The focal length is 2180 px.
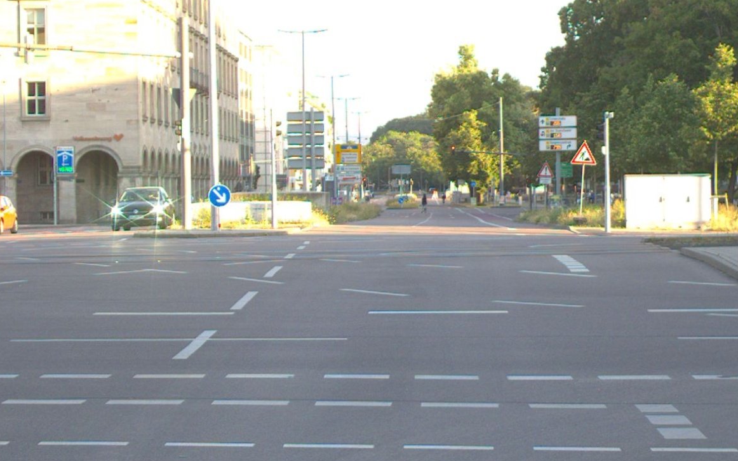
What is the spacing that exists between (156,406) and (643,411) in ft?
10.6

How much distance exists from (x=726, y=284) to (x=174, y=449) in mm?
15513

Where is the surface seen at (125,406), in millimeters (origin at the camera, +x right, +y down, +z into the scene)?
(-1619, 1163, 14514)

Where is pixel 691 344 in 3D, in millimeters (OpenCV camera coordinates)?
(2828, 993, 19036)

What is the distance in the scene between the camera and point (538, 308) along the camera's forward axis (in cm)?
2344

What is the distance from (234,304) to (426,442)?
11.9 metres

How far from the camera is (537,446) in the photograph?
1254 centimetres

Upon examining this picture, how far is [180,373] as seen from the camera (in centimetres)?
1682

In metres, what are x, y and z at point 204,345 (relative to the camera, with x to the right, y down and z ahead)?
(-1.44, 1.00, 19.08)

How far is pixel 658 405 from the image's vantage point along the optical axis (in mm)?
14748

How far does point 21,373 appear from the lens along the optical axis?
55.4 feet

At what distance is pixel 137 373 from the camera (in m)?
16.9

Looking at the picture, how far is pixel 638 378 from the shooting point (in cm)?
1643

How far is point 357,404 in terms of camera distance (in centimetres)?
1469

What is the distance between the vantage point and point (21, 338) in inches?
788
